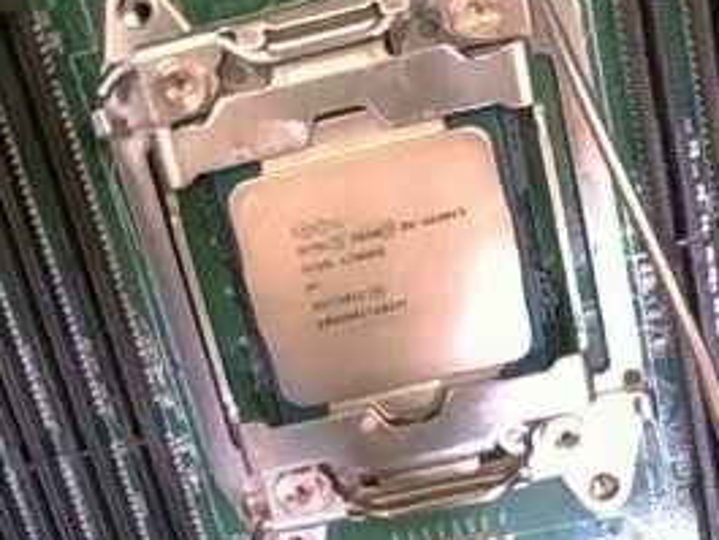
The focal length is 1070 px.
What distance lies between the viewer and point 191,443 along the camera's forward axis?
18.8 cm

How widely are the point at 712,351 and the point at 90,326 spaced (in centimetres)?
10.4

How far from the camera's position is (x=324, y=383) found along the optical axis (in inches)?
6.94

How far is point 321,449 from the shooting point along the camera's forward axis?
178 mm

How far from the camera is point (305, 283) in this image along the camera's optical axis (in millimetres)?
172

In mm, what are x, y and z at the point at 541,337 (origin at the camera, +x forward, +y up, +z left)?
(175, -11, -30)

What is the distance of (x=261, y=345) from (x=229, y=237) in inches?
0.72

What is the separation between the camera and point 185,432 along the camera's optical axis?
7.38 inches

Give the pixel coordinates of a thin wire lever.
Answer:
(706, 364)

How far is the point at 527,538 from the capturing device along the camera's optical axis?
18.8cm

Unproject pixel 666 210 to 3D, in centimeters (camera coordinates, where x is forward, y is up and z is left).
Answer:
(17.2, 0.9, -4.9)

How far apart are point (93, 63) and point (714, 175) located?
0.100 metres

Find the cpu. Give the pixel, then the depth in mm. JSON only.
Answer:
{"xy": [381, 267], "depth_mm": 171}

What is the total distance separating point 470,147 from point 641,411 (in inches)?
2.07

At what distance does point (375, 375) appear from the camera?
0.176 metres

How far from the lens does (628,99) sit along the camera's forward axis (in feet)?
0.556
